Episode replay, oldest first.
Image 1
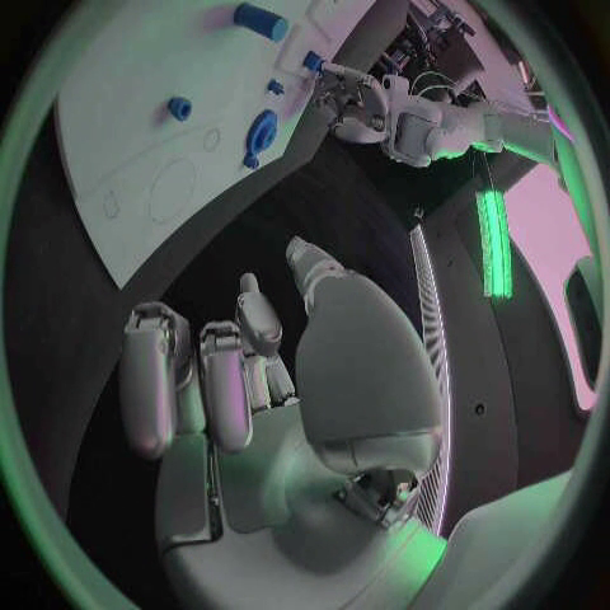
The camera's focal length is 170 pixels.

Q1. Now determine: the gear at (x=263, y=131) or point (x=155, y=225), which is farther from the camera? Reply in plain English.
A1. The gear at (x=263, y=131) is the more distant one.

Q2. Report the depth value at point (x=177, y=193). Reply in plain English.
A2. 6 inches.

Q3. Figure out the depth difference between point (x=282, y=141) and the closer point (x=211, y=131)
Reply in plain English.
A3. It's 7 inches deeper.

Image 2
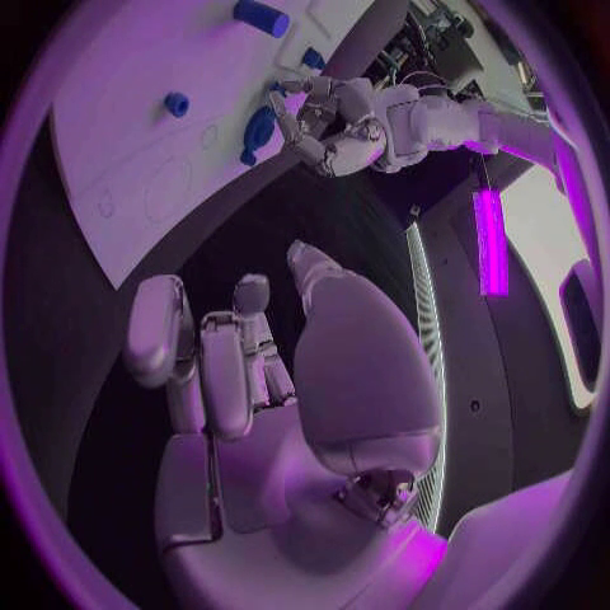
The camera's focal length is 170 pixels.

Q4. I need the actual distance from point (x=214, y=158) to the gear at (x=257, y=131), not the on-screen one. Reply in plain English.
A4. They're about 3 inches apart.

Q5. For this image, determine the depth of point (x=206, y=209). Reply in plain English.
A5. Close to 10 inches.

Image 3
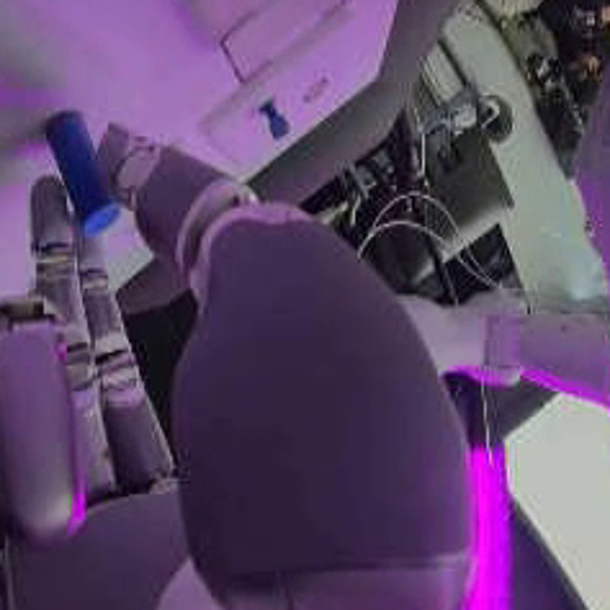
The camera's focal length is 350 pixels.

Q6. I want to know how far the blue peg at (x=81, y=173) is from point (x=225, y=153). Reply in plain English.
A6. Roughly 6 inches.

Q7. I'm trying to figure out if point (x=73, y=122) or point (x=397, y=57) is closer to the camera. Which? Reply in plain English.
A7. That's point (x=73, y=122).

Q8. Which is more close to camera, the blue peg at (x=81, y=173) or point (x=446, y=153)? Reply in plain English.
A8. The blue peg at (x=81, y=173), it seems.

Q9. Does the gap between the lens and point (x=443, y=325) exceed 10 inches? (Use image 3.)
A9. yes

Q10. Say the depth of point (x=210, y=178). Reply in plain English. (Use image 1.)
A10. 7 inches.

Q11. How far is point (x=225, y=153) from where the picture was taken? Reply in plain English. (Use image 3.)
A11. That's 10 inches.

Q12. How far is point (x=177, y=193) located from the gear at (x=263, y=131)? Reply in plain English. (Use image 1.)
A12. 6 inches

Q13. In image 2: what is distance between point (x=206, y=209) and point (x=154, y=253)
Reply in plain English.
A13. roughly 4 inches

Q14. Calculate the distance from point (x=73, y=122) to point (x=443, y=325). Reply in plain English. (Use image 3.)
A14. They're about 20 inches apart.

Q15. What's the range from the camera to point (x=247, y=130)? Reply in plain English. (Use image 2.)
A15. Somewhere near 7 inches.

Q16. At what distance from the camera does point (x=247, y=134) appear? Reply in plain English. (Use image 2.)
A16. About 7 inches from the camera.

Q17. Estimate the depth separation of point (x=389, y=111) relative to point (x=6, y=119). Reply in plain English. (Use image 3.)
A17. It's 18 inches farther away.

